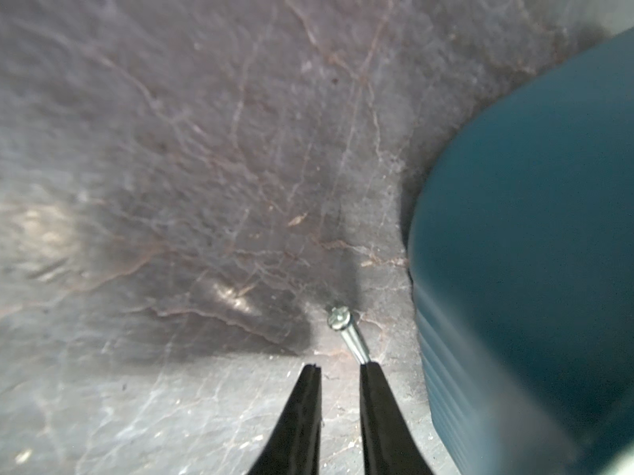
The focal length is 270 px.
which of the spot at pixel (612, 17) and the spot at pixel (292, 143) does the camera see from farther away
the spot at pixel (612, 17)
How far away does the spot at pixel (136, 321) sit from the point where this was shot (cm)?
roughly 6.9cm
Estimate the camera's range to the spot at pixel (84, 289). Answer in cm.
roughly 6.1cm
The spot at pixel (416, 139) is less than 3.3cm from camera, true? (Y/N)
N
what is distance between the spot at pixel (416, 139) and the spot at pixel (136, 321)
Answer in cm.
roughly 8.8cm
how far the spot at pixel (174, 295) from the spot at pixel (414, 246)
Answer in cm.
roughly 6.8cm
